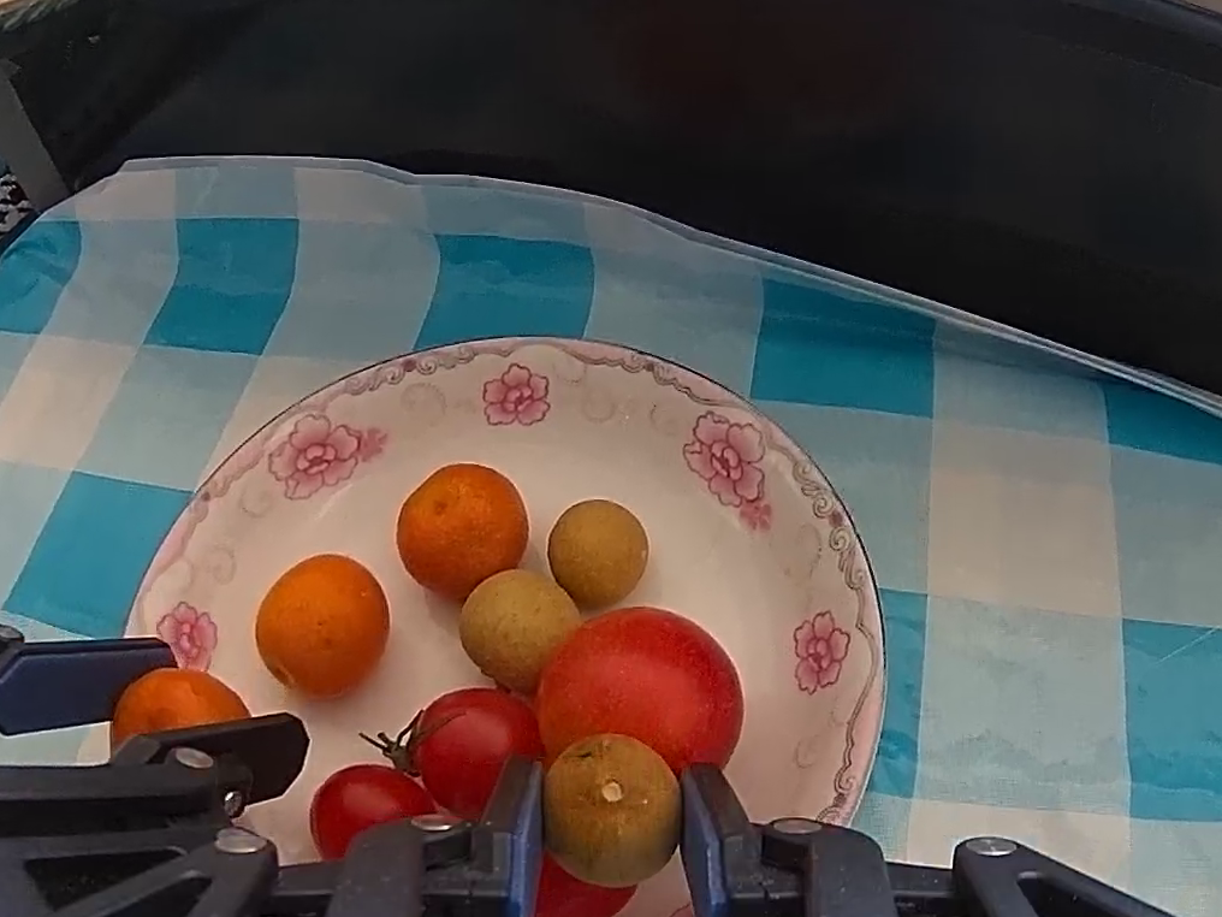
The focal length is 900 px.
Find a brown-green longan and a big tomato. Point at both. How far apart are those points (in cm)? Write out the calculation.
Brown-green longan: pixel (610, 808), depth: about 13.3 cm
Big tomato: pixel (639, 684), depth: about 17.8 cm
Gap in the image plane: about 1.5 cm
Depth gap = 17.8 - 13.3 = 4.5 cm
Straight-line distance = sqrt(gap in the image plane^2 + depth gap^2) = sqrt(1.5^2 + 4.5^2) = 4.7 cm
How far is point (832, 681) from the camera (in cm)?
19.4
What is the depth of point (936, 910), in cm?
9.0
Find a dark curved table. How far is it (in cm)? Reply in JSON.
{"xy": [835, 16], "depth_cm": 18.8}
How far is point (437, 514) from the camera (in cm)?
21.9
